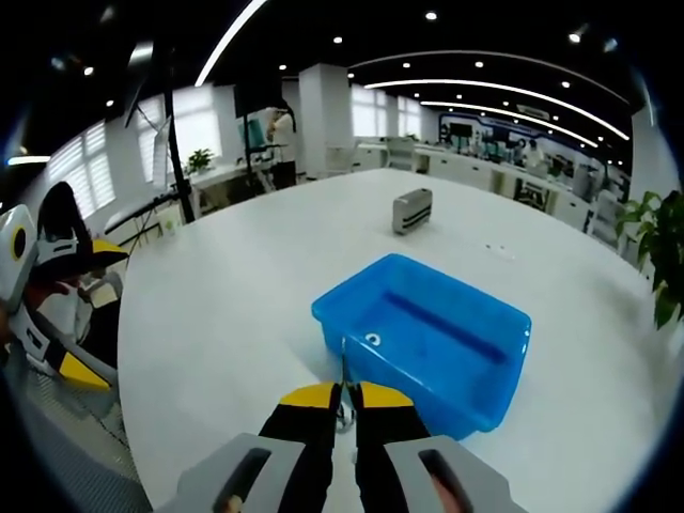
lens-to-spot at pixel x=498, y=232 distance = 41.8 centimetres
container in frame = Yes
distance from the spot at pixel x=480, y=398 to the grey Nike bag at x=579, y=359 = Not in frame
